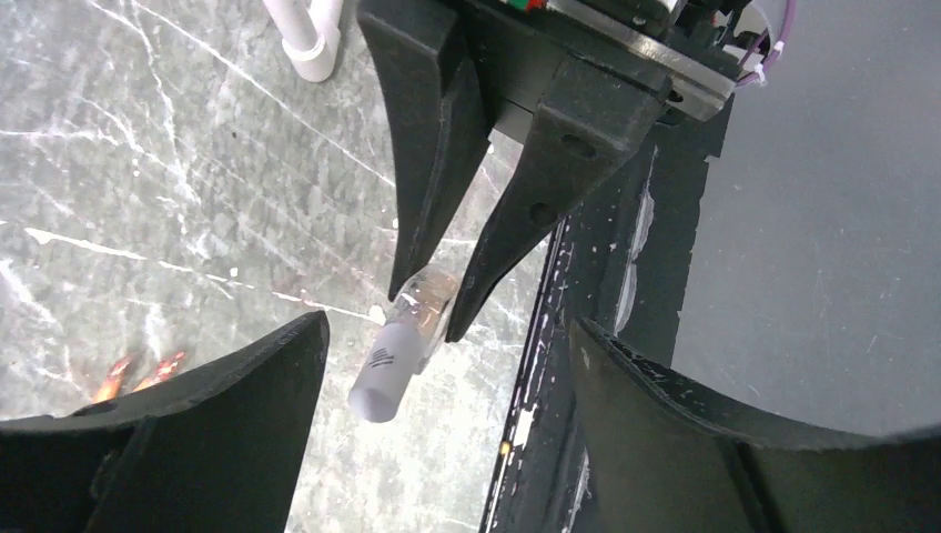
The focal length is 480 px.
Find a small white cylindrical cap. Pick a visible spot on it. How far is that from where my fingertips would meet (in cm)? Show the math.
Where the fingertips would meet: pixel (449, 326), depth ≈ 14.9 cm
Small white cylindrical cap: pixel (390, 365), depth ≈ 14.8 cm
Forward = object depth - fingertip depth = 14.8 - 14.9 = -0.1 cm
Right of the fingertips ≈ -1.8 cm
Down from the fingertips ≈ 1.2 cm
Distance = sqrt(forward^2 + right^2 + down^2) = sqrt((-0.1)^2 + (-1.8)^2 + 1.2^2) = 2.2 cm
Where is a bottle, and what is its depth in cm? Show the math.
Location: (410, 335)
Edge pixels: (380, 332), (429, 356)
Span in the image = sqrt((429 - 380)^2 + (356 - 332)^2) = 55 px
Real span ≈ 1.9 cm
Distance from the camera = focal length * real span / span in the image = 480 * 1.9 / 55 = 16.6 cm
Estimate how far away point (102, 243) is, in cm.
40.0
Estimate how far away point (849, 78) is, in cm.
45.2
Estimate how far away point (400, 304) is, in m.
0.170
